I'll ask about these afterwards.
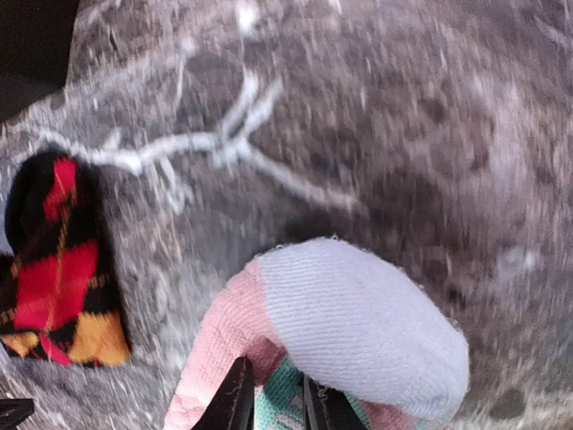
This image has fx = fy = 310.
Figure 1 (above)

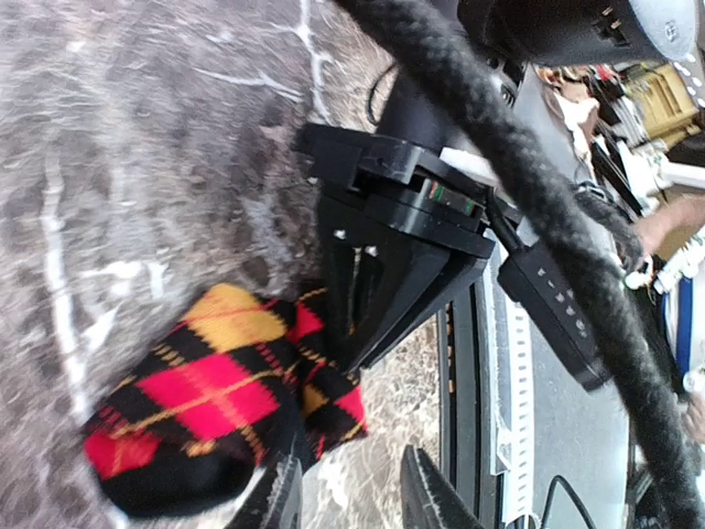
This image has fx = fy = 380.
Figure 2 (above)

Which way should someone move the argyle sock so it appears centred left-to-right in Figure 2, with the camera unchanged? Right
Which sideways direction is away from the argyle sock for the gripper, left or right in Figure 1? Right
